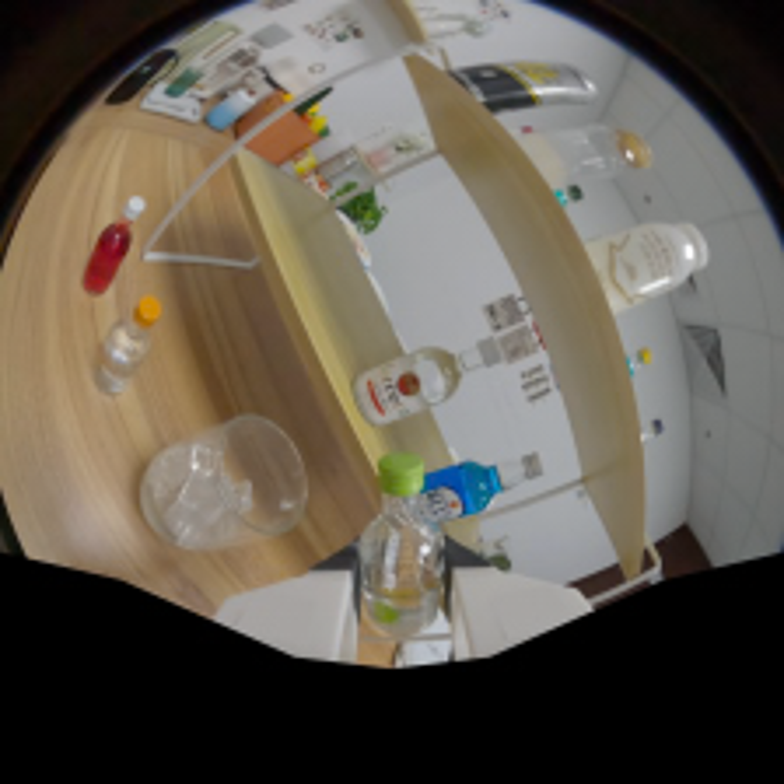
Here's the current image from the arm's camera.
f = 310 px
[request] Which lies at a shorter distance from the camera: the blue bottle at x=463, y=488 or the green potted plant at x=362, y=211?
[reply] blue bottle
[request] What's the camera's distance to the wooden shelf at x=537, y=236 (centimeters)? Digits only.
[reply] 17.0
